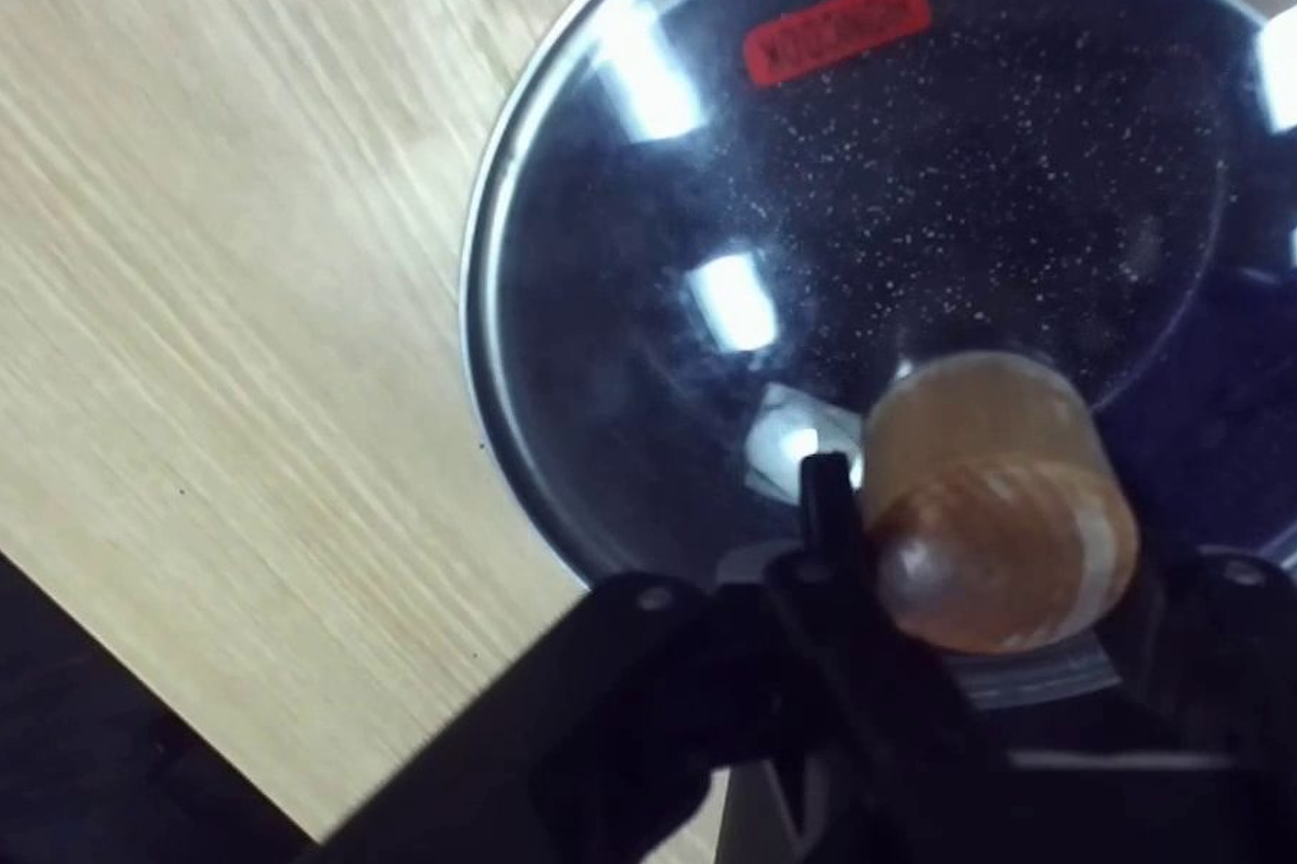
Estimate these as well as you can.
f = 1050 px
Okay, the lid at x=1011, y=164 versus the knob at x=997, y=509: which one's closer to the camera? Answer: the knob
